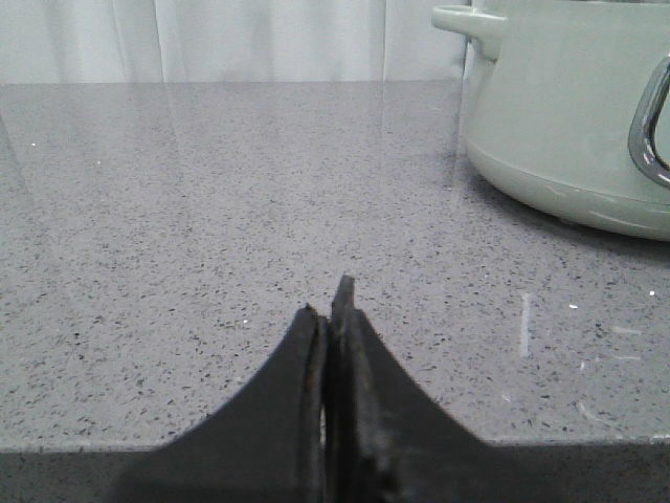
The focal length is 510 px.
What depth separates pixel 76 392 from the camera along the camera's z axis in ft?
0.679

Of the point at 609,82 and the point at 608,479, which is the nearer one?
the point at 608,479

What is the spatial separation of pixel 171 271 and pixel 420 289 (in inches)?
5.42

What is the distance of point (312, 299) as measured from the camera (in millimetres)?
261

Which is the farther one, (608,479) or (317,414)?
(608,479)

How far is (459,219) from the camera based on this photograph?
1.112ft

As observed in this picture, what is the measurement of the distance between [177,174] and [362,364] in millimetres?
367

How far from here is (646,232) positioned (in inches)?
11.18

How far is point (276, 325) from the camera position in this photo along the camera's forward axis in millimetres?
242

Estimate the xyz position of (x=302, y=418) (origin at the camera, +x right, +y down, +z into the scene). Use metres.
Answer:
(-0.005, 0.027, 0.073)

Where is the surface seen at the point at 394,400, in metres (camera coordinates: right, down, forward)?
(0.009, 0.026, 0.078)

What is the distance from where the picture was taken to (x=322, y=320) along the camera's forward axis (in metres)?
0.123

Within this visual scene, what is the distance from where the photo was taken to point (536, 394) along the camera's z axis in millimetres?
201

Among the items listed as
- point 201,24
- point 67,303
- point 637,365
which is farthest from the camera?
point 201,24

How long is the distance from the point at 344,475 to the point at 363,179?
1.096 ft

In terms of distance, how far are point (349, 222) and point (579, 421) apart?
0.185m

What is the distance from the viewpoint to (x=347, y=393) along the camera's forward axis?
9.5 centimetres
